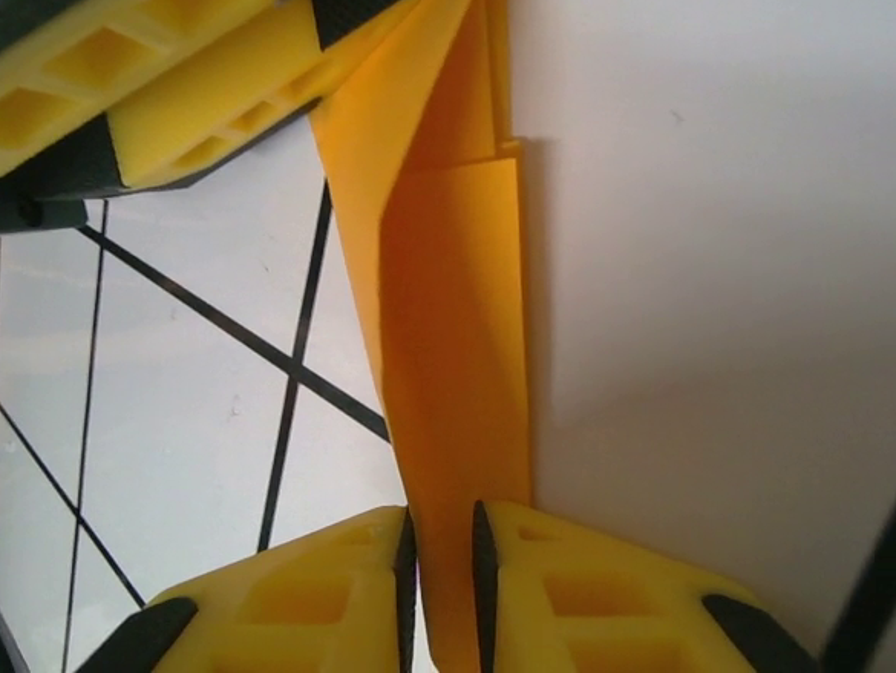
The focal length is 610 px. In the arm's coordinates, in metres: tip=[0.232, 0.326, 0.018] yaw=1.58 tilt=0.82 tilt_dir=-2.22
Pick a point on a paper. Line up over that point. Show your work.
Paper: at (457, 353)
Where the gripper would land: (457, 530)
Offset right in the image ≈ 0.001 m
Offset up in the image ≈ 0.027 m
Image right, in the arm's axes = (cos(yaw), sin(yaw)) = (cos(1.58), sin(1.58)) = (-0.009, 1.000)
Image up, in the arm's axes = (-sin(yaw), cos(yaw)) = (-1.000, -0.009)
Move = offset right × image right + offset up × image up = 0.001 × (-0.009, 1.000) + 0.027 × (-1.000, -0.009) = (-0.027, 0.001) m
Target = tip + move = (0.232, 0.326) + (-0.027, 0.001) = (0.205, 0.327) m
Length of the move = √((-0.027)² + 0.001²) = 0.027 m
Lined up before the move (within 0.02 m)? 0.027 ≥ 0.02, so no
